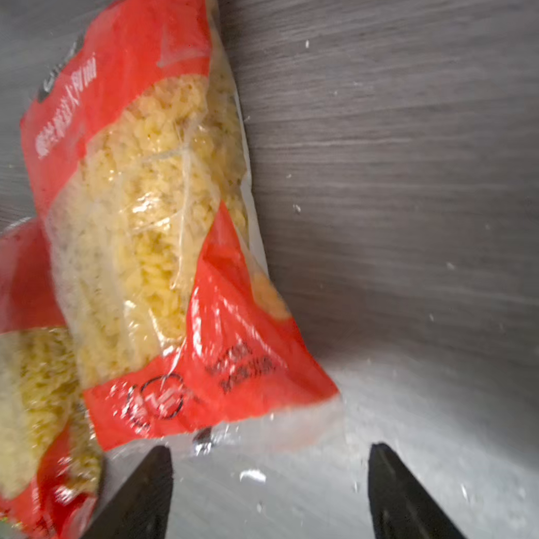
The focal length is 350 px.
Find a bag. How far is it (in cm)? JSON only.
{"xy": [190, 350], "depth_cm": 14.4}
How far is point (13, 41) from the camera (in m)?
0.32
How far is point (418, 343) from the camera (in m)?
0.14
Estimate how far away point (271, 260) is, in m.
0.17
